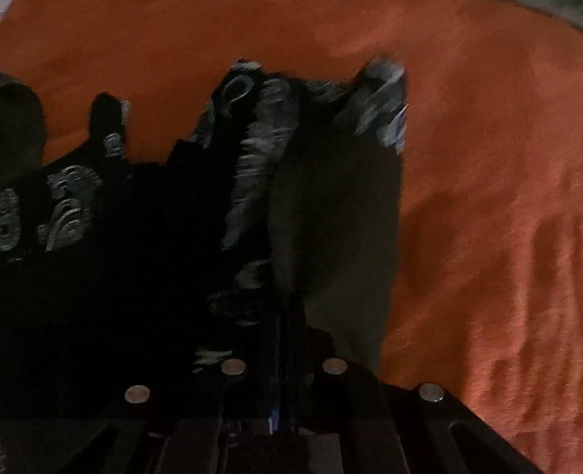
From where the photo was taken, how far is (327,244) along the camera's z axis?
134 millimetres

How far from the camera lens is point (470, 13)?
200 millimetres

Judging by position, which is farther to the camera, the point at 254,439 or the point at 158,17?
the point at 158,17

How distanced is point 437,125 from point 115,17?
358mm

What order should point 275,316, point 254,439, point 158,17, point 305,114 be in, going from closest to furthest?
point 254,439 → point 275,316 → point 305,114 → point 158,17

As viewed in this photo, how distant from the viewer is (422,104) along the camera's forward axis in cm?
18.6

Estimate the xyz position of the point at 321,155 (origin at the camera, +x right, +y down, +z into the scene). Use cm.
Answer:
(1.4, -3.8, 14.0)

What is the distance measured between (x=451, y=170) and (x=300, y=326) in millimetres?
140

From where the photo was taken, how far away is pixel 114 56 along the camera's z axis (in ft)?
0.76

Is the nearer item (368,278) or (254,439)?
(254,439)

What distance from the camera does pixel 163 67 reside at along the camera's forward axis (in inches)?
8.61

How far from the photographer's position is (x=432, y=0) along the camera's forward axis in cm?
20.6

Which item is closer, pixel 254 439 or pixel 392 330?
pixel 254 439

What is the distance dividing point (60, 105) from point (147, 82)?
4.29 inches

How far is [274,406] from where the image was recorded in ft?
0.24

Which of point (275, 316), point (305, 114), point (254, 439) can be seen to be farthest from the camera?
point (305, 114)

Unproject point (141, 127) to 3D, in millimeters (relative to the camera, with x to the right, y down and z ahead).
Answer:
(-114, -82, 206)

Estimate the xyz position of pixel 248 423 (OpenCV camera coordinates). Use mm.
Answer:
(-11, 47, 68)

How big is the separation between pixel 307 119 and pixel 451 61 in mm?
148

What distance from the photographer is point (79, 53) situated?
0.24 meters

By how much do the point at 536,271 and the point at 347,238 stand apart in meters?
0.14

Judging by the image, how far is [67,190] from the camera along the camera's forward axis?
6.49 inches

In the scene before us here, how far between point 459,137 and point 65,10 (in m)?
0.54
